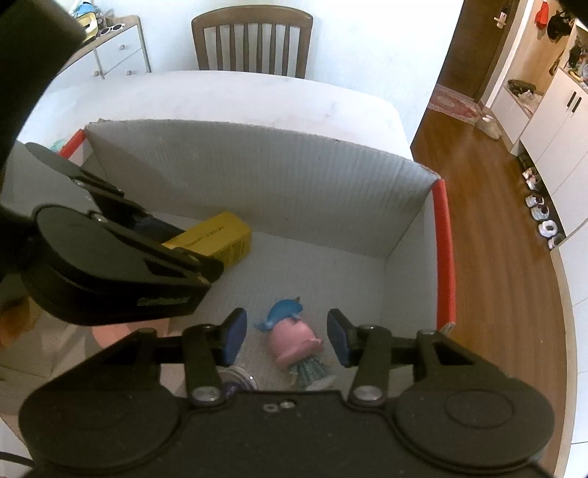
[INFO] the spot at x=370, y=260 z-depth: 9.3 in
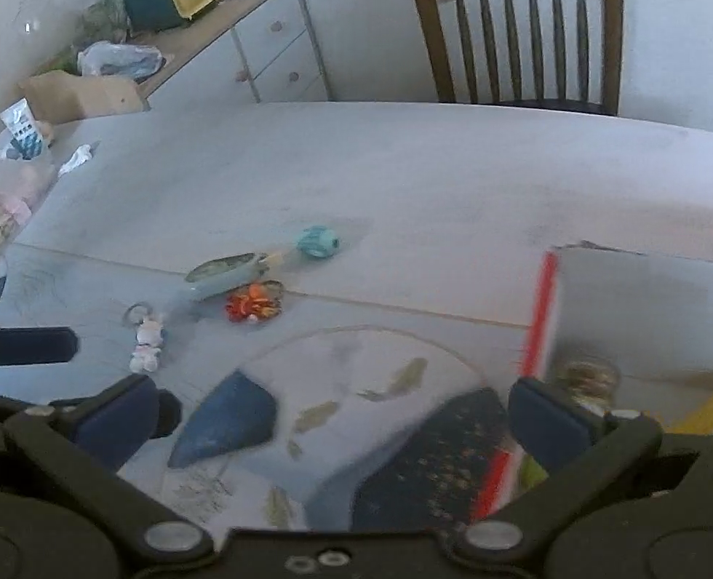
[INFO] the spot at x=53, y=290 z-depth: 21.7 in
